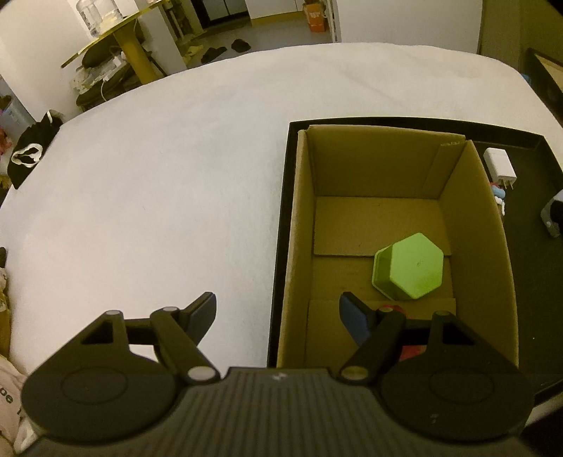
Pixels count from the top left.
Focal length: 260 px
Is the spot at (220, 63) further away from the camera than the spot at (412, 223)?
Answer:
Yep.
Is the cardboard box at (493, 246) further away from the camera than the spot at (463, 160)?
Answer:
Nope.
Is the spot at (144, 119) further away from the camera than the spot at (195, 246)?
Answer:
Yep.
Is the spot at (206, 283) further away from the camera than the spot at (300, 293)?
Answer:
Yep.
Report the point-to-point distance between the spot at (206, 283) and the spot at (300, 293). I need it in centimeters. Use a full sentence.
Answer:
The vector from the spot at (206, 283) to the spot at (300, 293) has a length of 12.9 centimetres.
